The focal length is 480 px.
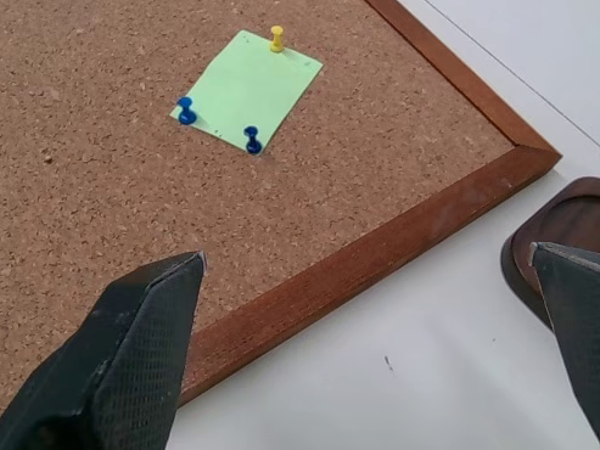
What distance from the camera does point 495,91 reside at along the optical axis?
275mm

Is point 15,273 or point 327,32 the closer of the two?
point 15,273

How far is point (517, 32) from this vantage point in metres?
0.306

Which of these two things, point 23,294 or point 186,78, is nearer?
point 23,294

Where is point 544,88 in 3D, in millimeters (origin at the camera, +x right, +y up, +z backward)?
(150, 84, -282)

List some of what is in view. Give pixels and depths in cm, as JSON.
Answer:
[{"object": "green note", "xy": [246, 89], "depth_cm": 24.4}]

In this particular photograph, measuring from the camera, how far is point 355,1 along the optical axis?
0.291m

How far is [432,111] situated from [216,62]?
0.118 meters

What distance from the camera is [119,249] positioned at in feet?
0.639

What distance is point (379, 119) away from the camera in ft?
0.802

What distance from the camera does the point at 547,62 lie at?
29.4cm

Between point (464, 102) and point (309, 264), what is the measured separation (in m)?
0.133

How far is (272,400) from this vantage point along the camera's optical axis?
0.179 m

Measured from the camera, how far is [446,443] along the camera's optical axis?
17.9 centimetres

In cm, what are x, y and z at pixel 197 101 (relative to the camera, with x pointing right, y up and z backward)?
(-5.1, 6.1, -23.7)

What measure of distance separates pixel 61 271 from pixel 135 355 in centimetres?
13.8

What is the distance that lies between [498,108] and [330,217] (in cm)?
12.0
